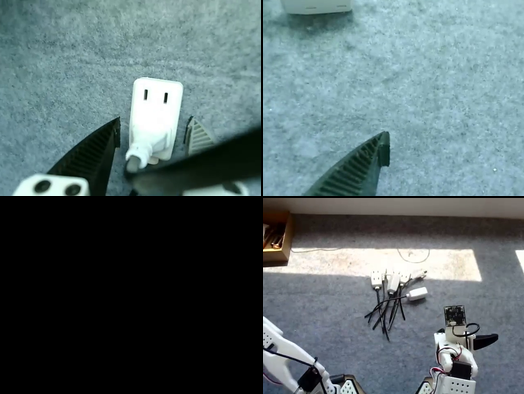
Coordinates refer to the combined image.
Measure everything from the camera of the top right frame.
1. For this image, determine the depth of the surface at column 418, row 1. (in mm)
179 mm.
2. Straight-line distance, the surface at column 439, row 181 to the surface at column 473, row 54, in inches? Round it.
4 in.
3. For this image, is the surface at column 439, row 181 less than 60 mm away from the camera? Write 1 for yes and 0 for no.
0
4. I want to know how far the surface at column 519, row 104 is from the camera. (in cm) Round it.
17 cm.
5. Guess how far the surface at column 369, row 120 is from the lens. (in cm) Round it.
15 cm.
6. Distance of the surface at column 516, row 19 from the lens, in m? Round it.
0.19 m.
